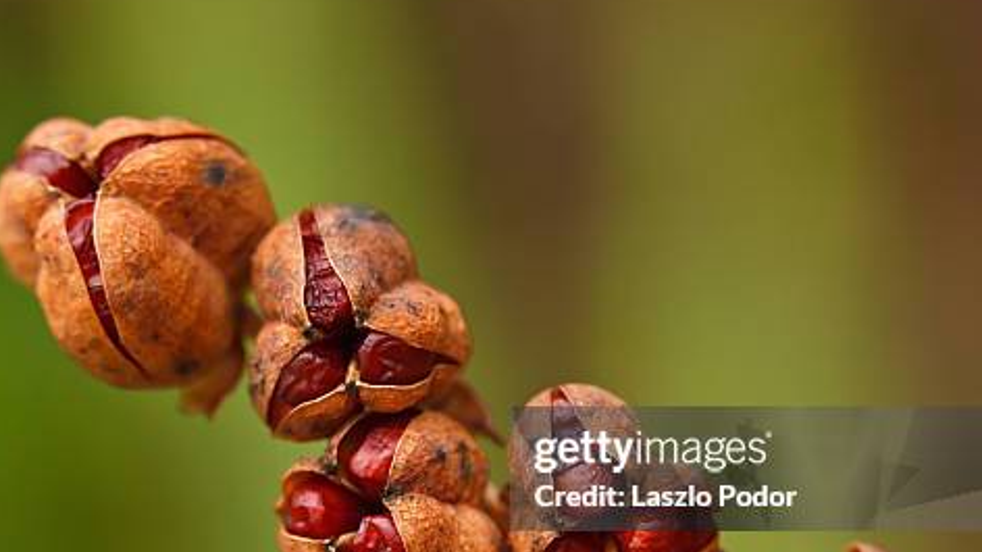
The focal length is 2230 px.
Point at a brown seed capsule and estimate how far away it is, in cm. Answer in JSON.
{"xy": [136, 246], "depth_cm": 10.0}
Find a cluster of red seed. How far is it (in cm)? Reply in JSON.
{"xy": [398, 417], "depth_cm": 10.0}
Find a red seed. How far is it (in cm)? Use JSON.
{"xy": [323, 282], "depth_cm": 9.9}
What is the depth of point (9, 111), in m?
0.142
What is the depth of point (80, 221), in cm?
10.1
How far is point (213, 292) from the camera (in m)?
0.104
